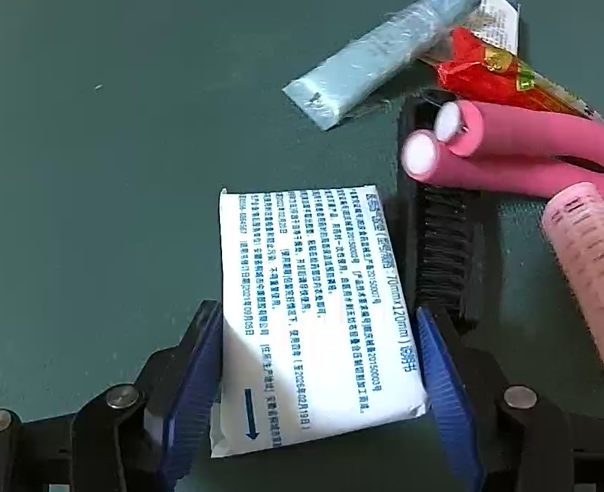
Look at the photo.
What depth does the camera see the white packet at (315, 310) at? 12.3 cm, roughly.
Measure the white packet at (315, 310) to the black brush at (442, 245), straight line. Looks like 5.0 cm.
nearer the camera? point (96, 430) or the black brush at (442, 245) Pretty sure it's point (96, 430).
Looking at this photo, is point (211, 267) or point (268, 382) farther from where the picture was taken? Point (211, 267) is farther.
